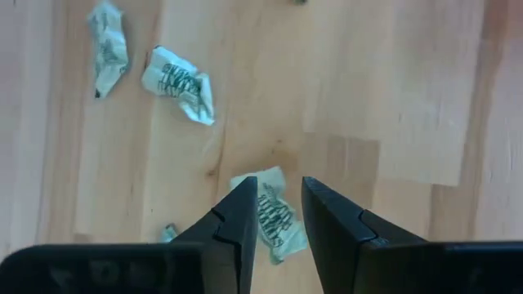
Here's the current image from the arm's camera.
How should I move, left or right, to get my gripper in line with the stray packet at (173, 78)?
left
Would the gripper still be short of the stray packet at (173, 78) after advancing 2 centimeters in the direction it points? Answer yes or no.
Yes.
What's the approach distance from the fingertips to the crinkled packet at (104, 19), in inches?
2.7
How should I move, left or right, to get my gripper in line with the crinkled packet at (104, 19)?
left
